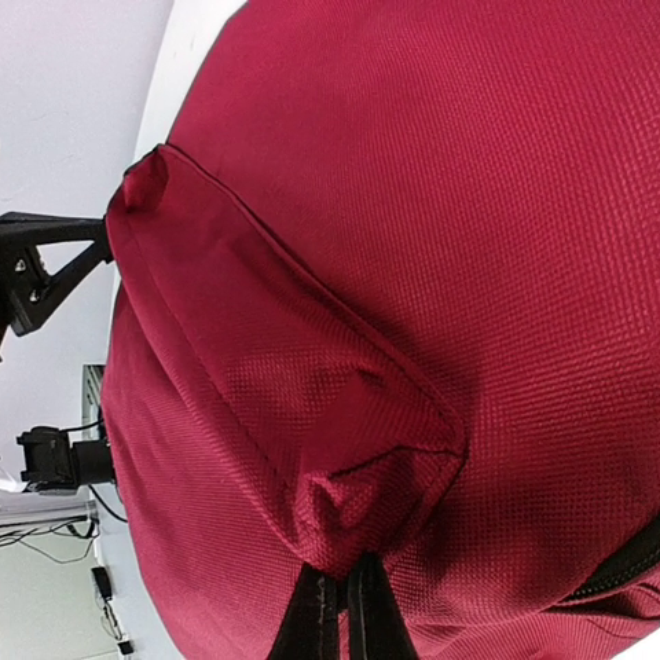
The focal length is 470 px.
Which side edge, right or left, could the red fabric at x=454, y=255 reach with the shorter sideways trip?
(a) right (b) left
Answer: (a)
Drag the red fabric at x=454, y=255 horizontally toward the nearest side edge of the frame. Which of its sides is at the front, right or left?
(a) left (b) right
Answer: (b)
